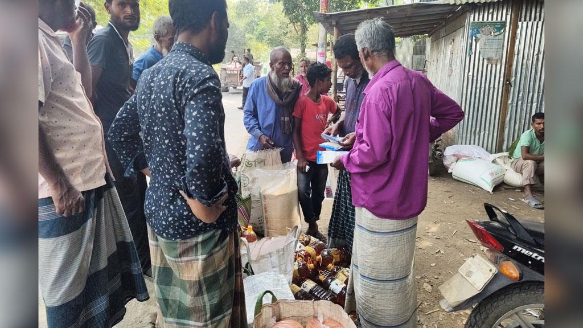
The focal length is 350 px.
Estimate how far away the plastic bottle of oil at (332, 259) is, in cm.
296.7
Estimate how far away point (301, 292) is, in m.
2.504
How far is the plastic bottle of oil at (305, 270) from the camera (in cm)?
274.2
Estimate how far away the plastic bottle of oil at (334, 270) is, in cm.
275.8
